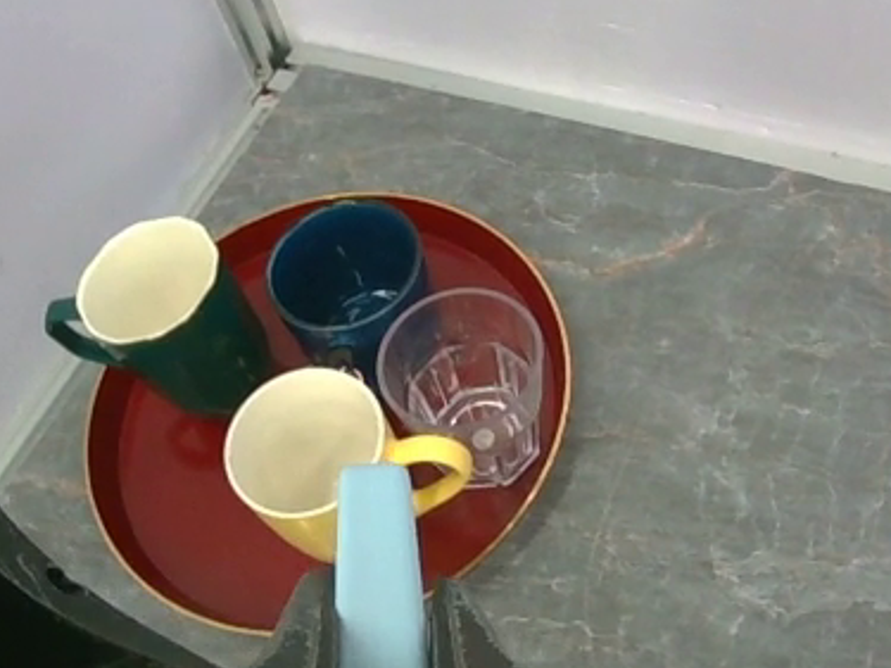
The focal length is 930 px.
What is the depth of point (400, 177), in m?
0.652
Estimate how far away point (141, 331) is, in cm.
49.2
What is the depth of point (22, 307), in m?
0.666
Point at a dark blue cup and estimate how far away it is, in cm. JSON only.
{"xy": [348, 269], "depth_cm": 54.8}
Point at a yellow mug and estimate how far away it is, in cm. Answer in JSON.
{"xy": [310, 424], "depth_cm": 45.1}
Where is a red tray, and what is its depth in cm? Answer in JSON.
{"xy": [174, 524], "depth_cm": 56.5}
